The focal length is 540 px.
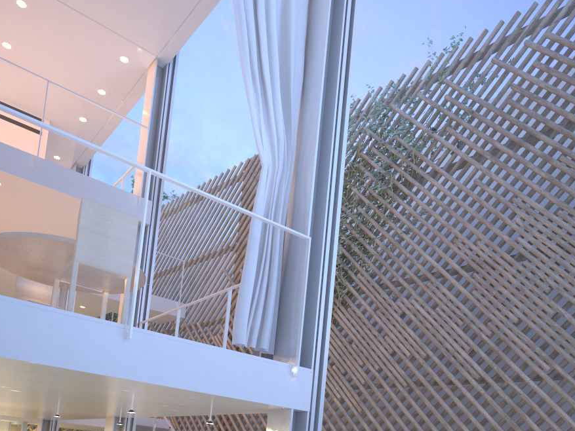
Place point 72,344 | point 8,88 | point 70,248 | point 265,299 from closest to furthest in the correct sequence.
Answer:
1. point 72,344
2. point 70,248
3. point 265,299
4. point 8,88

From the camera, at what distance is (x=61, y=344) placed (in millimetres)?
1490

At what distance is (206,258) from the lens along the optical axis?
6209 millimetres

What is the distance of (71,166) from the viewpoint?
5.79 metres

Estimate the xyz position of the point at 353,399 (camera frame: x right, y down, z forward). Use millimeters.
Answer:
(511, 1324, 3919)

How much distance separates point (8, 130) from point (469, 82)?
3.58 m

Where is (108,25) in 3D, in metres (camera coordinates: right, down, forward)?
(-1.16, -1.15, 4.14)

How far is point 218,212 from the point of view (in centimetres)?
631

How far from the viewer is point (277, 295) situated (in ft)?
7.21

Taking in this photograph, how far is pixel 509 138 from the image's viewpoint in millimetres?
3910

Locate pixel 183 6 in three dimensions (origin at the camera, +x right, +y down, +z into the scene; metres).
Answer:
(-0.64, -1.19, 3.95)

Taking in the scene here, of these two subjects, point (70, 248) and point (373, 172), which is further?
point (373, 172)

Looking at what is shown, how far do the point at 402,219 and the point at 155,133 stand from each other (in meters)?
1.86

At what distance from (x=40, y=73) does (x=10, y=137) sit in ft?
2.05

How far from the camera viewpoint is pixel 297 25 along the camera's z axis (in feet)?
8.65

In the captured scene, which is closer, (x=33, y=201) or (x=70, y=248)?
(x=70, y=248)

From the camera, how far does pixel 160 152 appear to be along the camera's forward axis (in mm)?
4130

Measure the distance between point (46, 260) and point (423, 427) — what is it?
3956 millimetres

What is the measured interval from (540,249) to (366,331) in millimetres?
1294

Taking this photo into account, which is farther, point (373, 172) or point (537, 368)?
point (373, 172)

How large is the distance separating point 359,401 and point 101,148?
9.26 feet

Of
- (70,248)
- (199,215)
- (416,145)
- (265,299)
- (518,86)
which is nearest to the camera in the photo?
(70,248)

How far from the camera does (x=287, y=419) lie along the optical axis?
6.25 ft
